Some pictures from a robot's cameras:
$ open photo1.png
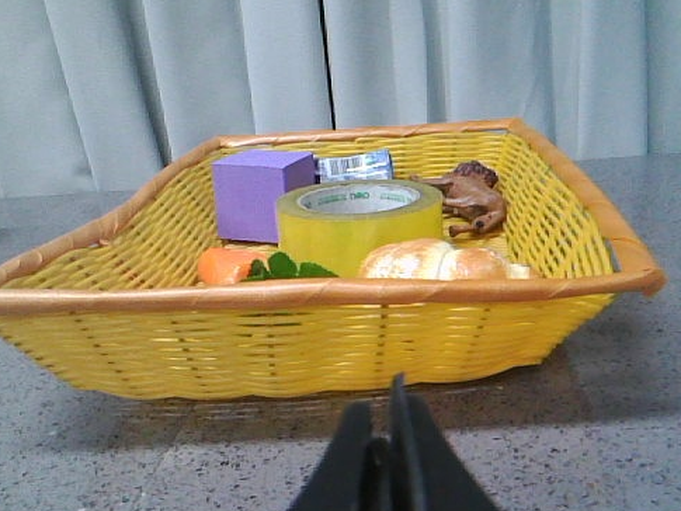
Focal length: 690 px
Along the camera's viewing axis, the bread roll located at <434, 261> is 32.1cm out.
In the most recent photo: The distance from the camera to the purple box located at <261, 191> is 51.7cm.
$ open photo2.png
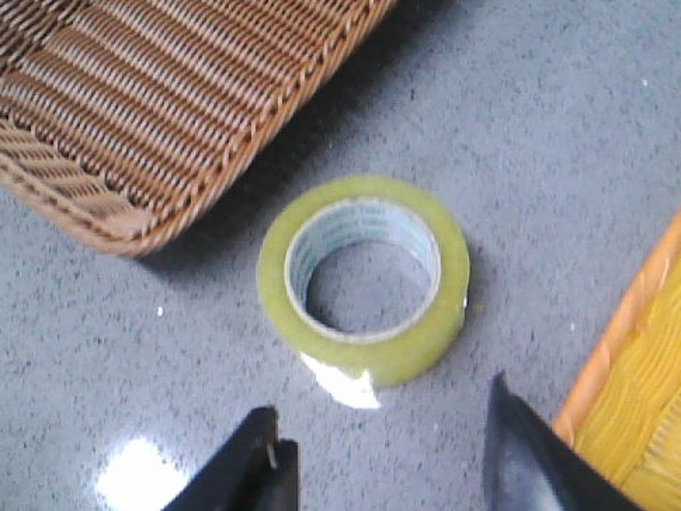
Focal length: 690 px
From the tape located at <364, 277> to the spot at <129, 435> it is 15.6cm.
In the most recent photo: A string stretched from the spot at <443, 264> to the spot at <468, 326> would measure 5.3cm.
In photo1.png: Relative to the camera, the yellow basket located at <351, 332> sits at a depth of 27.9cm.
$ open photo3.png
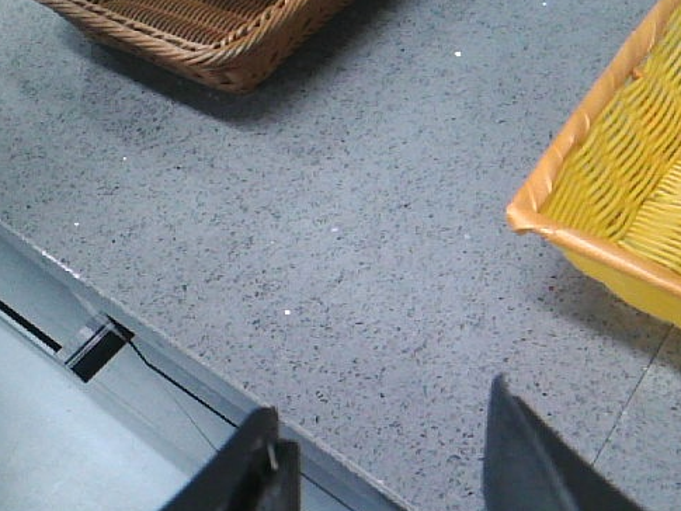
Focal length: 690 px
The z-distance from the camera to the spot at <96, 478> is 129.9cm.
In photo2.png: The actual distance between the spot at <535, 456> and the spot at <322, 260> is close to 33.0cm.
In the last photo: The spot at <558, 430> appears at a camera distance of 32.5cm.
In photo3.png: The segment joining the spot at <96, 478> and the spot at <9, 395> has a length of 29.2cm.
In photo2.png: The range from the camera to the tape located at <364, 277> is 40.8cm.
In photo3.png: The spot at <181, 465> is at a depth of 128.7cm.
